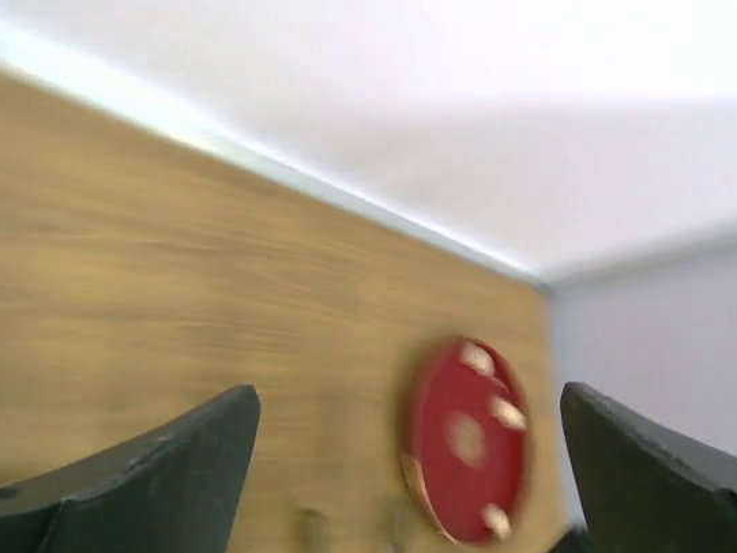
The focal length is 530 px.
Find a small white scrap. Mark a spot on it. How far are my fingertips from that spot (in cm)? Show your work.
Where the fingertips would meet: pixel (406, 394), depth ≈ 14.9 cm
Small white scrap: pixel (495, 516), depth ≈ 78.3 cm
Forward = object depth − fingertip depth = 78.3 − 14.9 = 63.4 cm
Right of the fingertips ≈ 12.2 cm
Down from the fingertips ≈ 25.6 cm
Straight-line distance = √(forward² + right² + down²) = √(63.4² + 12.2² + 25.6²) = 69.5 cm
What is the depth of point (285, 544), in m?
0.53
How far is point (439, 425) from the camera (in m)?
0.73
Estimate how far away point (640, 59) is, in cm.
48.2
